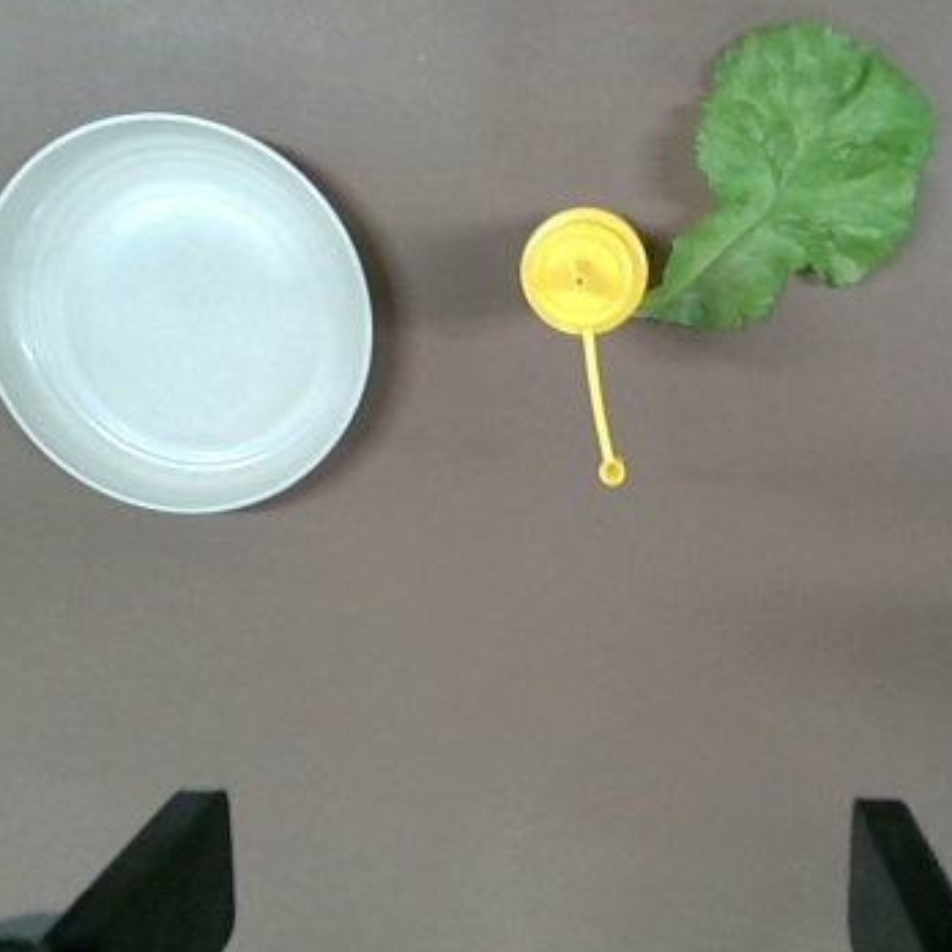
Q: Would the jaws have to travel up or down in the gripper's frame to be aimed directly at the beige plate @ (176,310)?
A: Go up.
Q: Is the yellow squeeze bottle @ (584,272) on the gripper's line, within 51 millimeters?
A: no
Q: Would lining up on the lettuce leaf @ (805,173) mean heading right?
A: yes
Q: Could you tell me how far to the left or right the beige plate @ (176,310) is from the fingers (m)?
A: 0.212 meters to the left, approximately.
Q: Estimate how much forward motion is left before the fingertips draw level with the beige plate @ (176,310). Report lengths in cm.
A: Looks like 38.9 centimeters.
